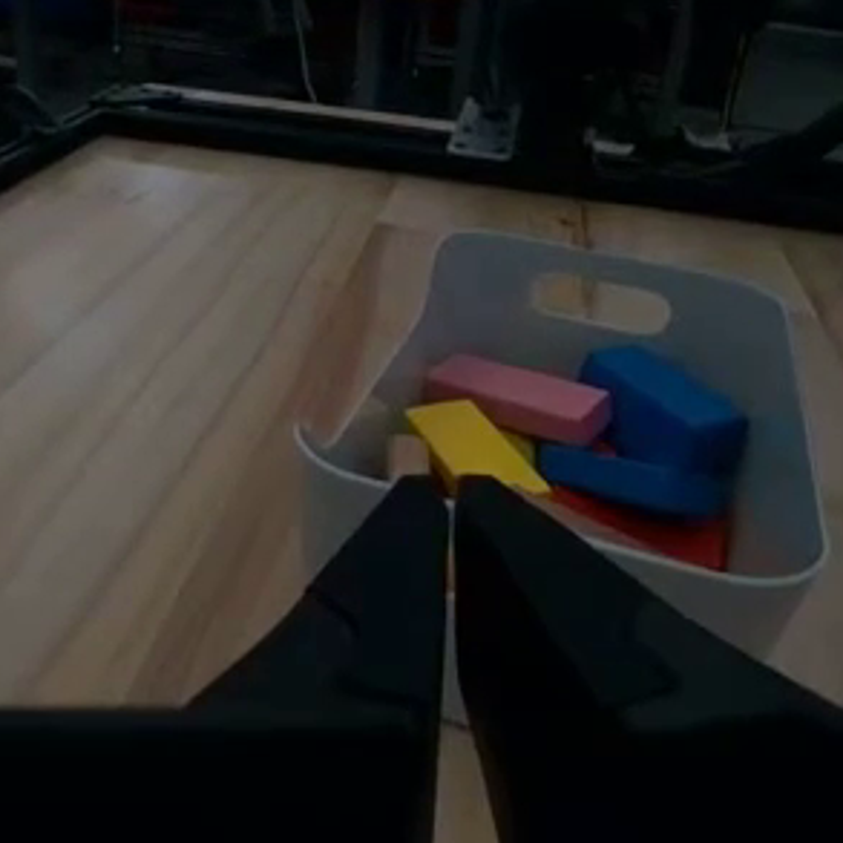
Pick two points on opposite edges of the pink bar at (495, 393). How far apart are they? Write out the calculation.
Real span: about 7.1 cm
Edges: (427, 375), (605, 422)
Span in the image = sqrt((605 - 427)^2 + (422 - 375)^2) = 184 px
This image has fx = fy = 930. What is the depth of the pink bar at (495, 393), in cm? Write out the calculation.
Depth = focal length * real span / span in the image = 930 * 7.1 / 184 = 35.9 cm
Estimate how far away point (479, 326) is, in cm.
38.5
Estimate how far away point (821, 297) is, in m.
0.580
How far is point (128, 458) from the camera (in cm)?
37.3
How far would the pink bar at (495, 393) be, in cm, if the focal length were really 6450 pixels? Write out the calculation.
Depth = focal length * real span / span in the image = 6450 * 7.1 / 184 = 248.9 cm
